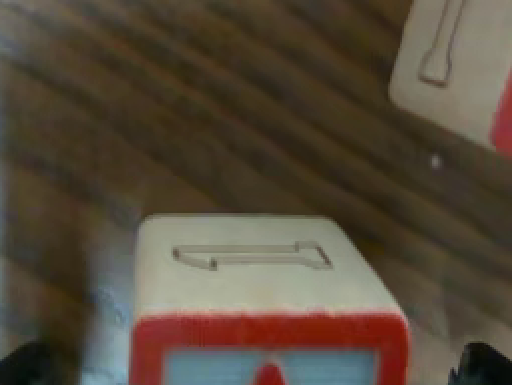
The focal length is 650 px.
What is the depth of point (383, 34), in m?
0.091
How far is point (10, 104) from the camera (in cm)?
8.7
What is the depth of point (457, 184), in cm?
9.8
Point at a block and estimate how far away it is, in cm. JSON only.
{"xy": [269, 344], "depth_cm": 6.5}
